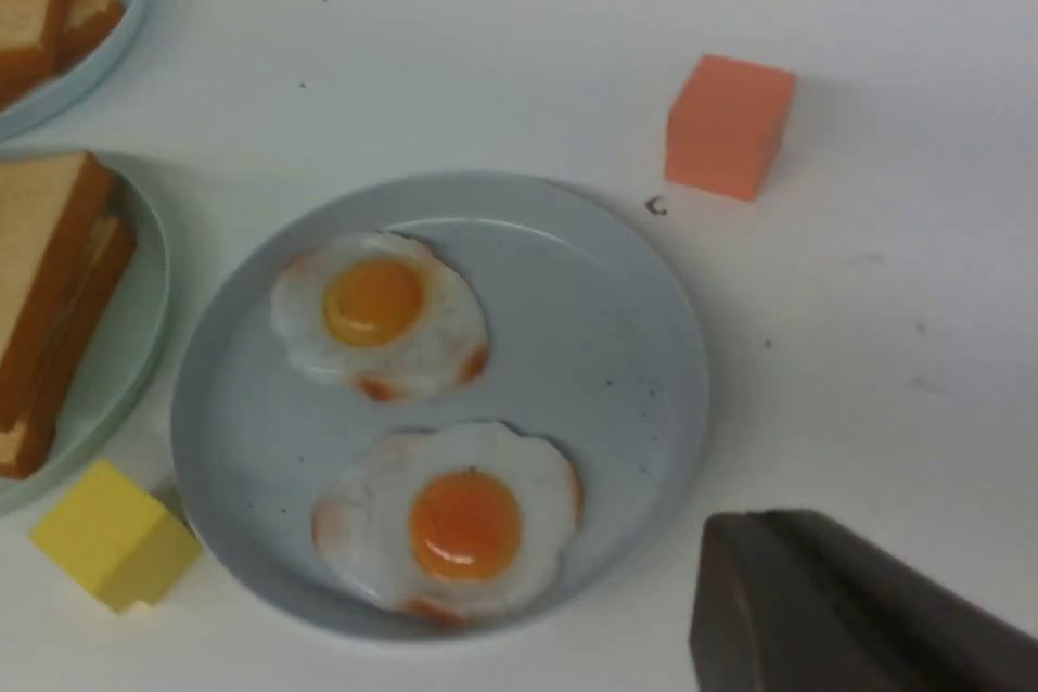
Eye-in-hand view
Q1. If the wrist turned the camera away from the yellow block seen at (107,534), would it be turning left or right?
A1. right

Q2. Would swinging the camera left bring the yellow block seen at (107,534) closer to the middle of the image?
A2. yes

